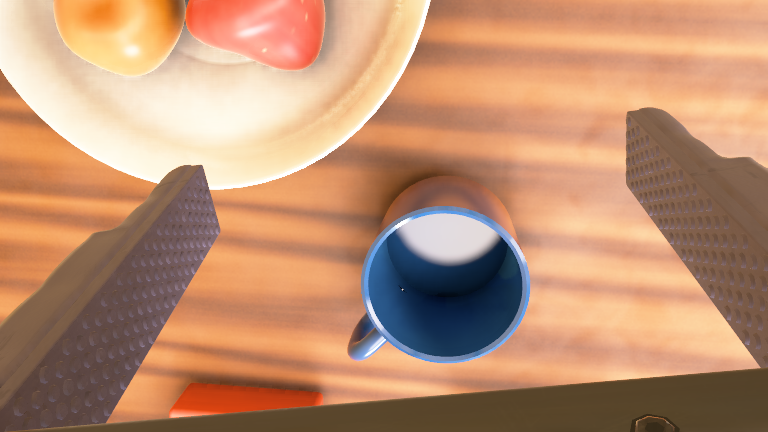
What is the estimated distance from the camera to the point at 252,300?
0.465 m

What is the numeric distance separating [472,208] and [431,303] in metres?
0.104

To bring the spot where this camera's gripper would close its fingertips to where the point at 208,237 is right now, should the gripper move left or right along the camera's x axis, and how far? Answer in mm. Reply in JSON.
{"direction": "left", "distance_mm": 63}

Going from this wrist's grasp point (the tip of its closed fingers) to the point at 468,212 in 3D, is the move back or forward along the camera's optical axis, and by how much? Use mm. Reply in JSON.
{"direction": "forward", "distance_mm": 135}

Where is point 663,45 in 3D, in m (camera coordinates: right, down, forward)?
(0.164, -0.100, 0.391)

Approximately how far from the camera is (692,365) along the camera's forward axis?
44.3cm

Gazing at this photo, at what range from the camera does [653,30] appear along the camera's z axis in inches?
15.31

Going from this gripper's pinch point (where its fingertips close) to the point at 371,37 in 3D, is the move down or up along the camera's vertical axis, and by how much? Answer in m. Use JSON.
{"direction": "up", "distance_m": 0.090}

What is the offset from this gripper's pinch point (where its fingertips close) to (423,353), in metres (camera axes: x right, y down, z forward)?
(0.013, 0.089, 0.160)

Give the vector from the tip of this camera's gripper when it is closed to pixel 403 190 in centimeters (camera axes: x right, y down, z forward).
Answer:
(0.4, -0.3, 22.4)

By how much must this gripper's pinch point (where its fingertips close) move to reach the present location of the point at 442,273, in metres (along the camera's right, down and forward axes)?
(0.029, 0.051, 0.230)

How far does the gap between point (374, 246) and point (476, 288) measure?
112mm

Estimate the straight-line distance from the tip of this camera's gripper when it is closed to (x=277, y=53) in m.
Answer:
0.183

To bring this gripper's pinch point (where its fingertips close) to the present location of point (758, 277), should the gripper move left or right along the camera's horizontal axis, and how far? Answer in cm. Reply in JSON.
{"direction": "right", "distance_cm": 5.8}

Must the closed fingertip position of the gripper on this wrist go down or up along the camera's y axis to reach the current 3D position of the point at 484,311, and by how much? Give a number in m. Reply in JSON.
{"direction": "down", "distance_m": 0.071}

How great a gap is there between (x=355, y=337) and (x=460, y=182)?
4.48 inches

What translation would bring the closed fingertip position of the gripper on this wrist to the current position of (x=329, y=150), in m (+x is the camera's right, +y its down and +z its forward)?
(-0.039, -0.023, 0.159)

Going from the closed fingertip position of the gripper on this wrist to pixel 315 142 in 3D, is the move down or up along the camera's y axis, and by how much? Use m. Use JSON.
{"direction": "up", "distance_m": 0.029}

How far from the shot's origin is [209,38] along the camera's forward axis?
0.346m

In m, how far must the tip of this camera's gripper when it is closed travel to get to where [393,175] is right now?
0.222
